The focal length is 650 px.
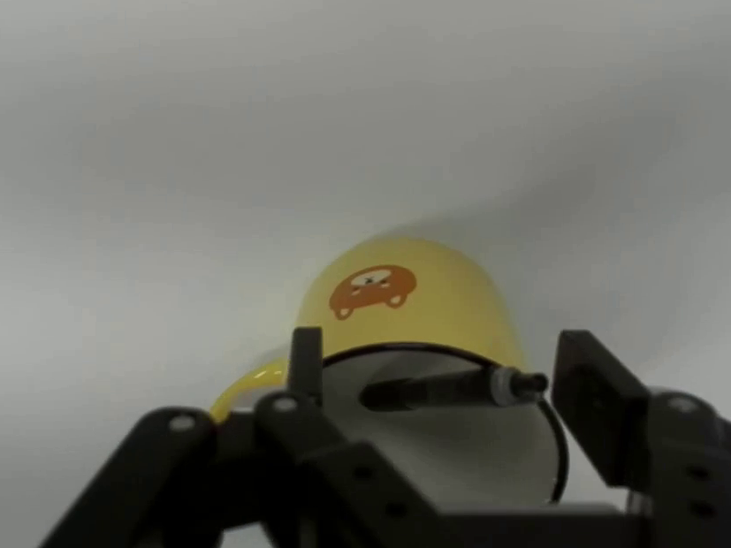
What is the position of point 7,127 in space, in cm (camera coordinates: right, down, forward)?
(-13.4, -5.5, 23.6)

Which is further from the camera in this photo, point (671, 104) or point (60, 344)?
point (60, 344)

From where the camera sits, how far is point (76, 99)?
23.1 cm

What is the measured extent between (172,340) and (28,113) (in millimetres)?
108

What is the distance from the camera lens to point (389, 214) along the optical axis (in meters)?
0.25

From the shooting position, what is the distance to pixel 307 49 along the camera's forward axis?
0.22 m

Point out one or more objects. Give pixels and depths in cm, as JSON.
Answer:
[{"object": "dark pen", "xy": [437, 391], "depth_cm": 20.5}]

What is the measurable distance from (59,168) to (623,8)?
0.21m

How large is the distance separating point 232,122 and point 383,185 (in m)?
0.06

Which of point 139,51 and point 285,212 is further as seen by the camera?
point 285,212

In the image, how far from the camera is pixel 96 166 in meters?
0.24

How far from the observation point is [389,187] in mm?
246

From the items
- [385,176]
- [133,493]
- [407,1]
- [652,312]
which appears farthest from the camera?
[652,312]

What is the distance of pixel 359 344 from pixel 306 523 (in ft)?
0.30

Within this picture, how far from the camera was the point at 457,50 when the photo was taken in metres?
0.22

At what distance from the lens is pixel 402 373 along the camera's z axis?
0.861 feet

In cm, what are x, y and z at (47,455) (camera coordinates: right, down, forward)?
(-16.1, 9.2, 31.6)

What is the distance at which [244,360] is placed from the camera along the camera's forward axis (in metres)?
0.28
